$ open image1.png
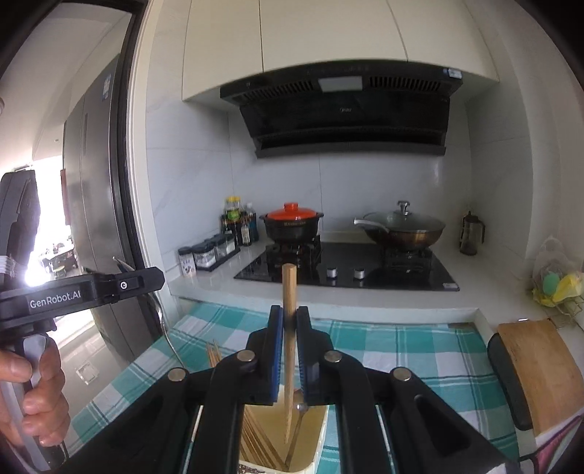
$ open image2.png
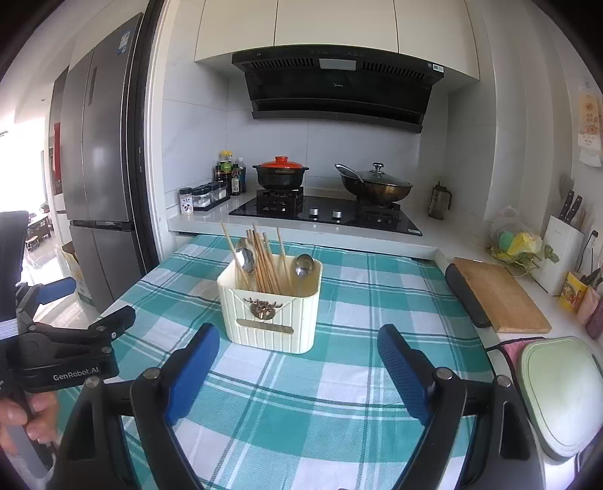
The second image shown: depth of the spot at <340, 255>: 70.4 cm.
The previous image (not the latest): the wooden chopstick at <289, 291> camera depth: 12.2 cm.
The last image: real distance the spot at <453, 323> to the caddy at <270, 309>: 41.6 cm.
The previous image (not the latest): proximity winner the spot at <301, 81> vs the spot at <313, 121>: The spot at <301, 81>.
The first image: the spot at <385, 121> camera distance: 71.2 cm.
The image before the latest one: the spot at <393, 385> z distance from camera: 6.1 cm.
